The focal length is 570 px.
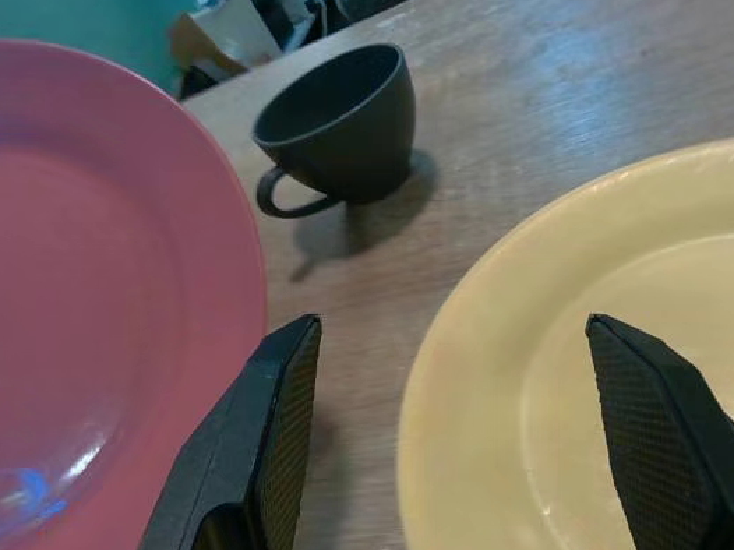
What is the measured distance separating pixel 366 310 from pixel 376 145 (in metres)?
0.085

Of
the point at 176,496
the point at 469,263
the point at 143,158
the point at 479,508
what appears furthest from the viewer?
the point at 469,263

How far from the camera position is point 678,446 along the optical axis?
2.83 inches

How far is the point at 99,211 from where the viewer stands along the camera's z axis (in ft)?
0.639

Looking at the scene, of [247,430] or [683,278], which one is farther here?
[683,278]

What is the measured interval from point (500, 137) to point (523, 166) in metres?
0.035

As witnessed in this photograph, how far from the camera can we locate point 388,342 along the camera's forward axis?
0.231m

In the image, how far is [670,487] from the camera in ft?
0.233

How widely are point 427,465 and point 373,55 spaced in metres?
0.229

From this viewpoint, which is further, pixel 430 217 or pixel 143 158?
pixel 430 217

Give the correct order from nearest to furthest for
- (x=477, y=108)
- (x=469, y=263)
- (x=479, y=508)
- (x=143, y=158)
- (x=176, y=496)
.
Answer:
(x=176, y=496), (x=479, y=508), (x=143, y=158), (x=469, y=263), (x=477, y=108)

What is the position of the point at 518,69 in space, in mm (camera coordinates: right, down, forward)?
(94, -127, 341)

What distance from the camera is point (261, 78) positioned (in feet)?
1.894

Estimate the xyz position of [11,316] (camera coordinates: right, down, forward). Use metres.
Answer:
(-0.114, 0.013, 0.188)

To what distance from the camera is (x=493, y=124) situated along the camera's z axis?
1.015 feet

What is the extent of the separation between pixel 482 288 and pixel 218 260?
0.091 meters

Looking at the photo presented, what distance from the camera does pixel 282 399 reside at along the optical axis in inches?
3.08

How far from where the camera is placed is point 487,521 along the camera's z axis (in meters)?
0.151

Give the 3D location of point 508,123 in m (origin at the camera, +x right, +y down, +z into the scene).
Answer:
(0.077, -0.083, 0.303)

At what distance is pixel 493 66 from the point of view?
14.19 inches

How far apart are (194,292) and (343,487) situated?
82mm

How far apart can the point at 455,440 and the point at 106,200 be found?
0.139 m

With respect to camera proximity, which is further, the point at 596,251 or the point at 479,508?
the point at 596,251
